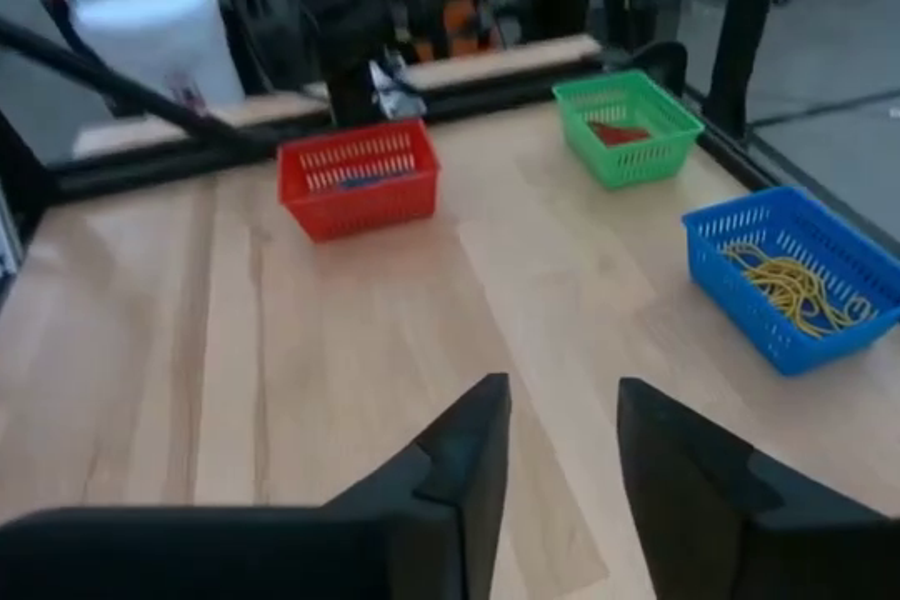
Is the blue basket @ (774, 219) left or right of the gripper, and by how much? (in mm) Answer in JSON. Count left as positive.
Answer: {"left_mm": -215}
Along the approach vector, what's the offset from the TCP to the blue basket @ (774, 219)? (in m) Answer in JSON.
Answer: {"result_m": 0.374}
